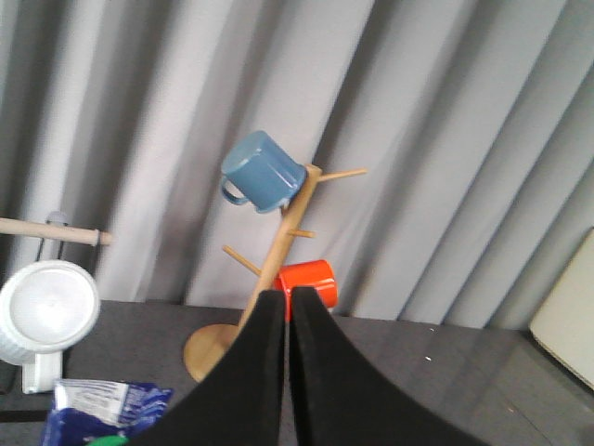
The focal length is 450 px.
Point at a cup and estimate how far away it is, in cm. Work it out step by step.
Location: (264, 174)
Edges: (230, 152), (288, 203)
Span in the image = √((288 - 230)² + (203 - 152)²) = 77 px
Actual span ≈ 8.5 cm
Depth = focal length × actual span / span in the image = 450 × 8.5 / 77 = 49.7 cm
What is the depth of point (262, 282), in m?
0.573
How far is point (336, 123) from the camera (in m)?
0.661
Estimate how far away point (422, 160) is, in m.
0.744
